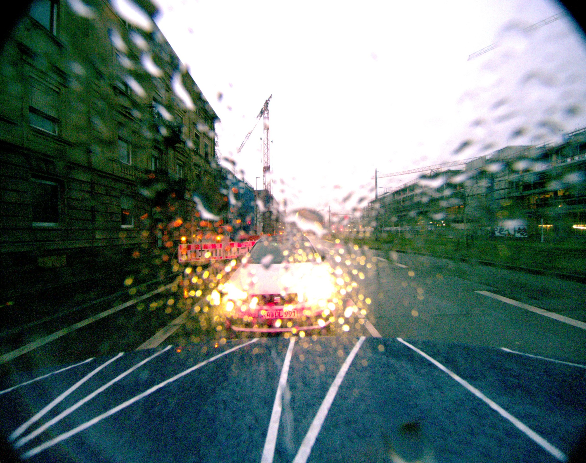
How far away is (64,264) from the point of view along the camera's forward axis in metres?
8.37

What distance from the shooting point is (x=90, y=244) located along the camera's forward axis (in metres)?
9.43

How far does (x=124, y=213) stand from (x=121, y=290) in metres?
8.17

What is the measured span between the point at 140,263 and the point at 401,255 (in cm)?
1416

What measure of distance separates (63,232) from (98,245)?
1.53 meters

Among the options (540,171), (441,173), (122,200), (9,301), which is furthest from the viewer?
(441,173)

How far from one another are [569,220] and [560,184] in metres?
7.08

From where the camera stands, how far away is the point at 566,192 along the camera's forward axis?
38.5m

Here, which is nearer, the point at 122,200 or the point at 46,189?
the point at 46,189

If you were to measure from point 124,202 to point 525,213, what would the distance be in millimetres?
61237

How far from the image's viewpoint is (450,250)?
1513 centimetres

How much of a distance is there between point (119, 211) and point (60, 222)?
275cm

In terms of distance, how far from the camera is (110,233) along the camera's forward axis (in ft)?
34.3

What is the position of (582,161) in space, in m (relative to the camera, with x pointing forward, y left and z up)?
(32.48, -45.50, 11.47)

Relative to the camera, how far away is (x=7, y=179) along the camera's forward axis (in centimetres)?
678

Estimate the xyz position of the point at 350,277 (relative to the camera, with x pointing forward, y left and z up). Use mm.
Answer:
(6975, -1917, -1485)

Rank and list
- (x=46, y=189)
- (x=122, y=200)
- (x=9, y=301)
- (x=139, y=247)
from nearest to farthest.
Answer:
(x=9, y=301), (x=46, y=189), (x=122, y=200), (x=139, y=247)

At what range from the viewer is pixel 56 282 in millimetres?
6554

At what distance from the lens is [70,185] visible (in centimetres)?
867

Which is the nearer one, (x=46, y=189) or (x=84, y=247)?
(x=46, y=189)

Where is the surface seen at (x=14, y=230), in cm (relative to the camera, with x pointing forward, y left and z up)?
(690, 938, 10)

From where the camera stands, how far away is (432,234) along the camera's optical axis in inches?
1660

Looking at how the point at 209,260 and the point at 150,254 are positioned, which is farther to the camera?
the point at 150,254
